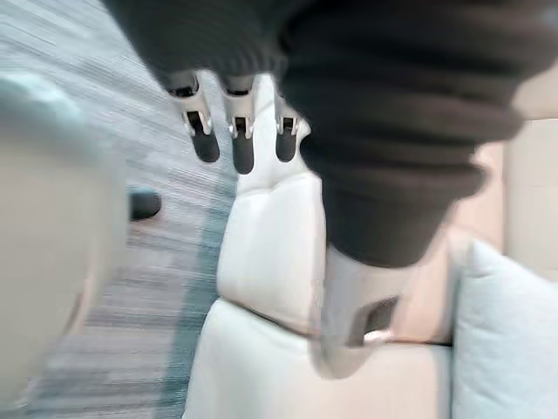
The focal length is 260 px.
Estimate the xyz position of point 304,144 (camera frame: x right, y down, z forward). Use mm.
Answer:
(5, -18, 65)

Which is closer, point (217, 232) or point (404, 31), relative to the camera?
point (404, 31)

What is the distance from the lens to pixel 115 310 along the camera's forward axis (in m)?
0.525

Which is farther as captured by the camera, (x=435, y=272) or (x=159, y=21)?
(x=435, y=272)

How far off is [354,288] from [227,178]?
0.654 m

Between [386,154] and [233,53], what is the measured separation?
0.046m

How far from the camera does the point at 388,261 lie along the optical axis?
73 millimetres

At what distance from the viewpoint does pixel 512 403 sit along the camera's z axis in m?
0.349

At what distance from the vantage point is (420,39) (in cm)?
4.0

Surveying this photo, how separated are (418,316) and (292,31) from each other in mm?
400

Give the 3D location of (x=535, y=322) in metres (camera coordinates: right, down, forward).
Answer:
(0.349, 0.147, 0.365)

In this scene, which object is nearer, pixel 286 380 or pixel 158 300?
pixel 286 380

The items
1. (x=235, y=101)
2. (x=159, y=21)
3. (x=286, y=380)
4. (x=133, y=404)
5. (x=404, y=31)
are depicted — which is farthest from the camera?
(x=133, y=404)

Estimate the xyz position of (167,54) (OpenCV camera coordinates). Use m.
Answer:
(-0.031, -0.043, 0.070)

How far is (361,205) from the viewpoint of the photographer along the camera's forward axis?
0.206 feet

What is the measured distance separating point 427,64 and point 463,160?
0.073 ft

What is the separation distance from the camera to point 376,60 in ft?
0.145

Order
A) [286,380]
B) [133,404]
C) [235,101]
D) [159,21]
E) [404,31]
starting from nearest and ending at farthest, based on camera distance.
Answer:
[404,31] < [159,21] < [235,101] < [286,380] < [133,404]

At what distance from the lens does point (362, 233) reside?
2.68 inches

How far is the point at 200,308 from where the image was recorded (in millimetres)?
619

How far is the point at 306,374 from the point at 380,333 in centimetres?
25.6

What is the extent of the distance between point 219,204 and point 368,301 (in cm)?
63.0

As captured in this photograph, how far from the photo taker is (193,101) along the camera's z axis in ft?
0.410
